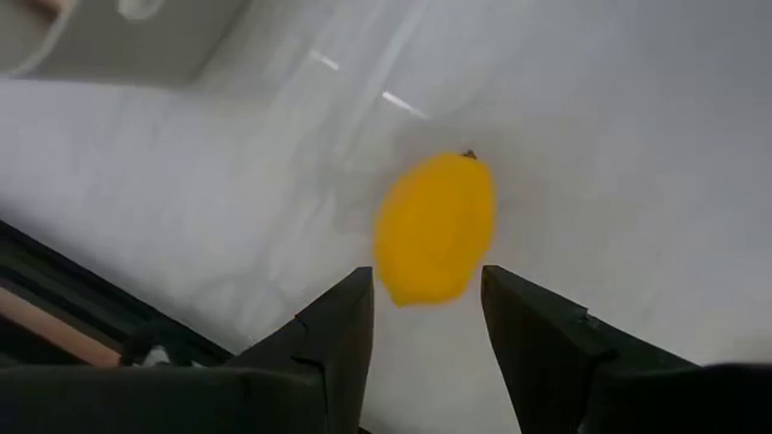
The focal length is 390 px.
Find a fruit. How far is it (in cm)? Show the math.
Position in the image: (436, 229)
Edge pixels: (434, 157), (434, 303)
Apparent span = 303 - 157 = 146 px
Actual span: about 6.2 cm
Depth = focal length * actual span / apparent span = 390 * 6.2 / 146 = 16.6 cm
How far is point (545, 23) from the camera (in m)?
0.174
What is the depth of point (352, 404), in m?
0.080
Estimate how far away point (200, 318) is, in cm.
21.7
